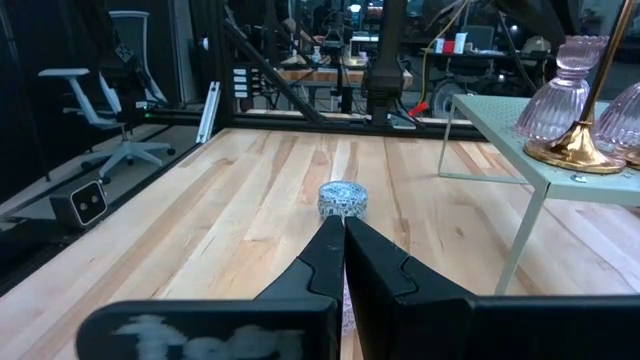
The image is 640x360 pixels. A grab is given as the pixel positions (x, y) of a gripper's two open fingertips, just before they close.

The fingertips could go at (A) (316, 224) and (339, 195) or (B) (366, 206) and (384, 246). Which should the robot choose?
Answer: A

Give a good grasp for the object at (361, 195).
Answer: [[310, 209], [373, 213]]

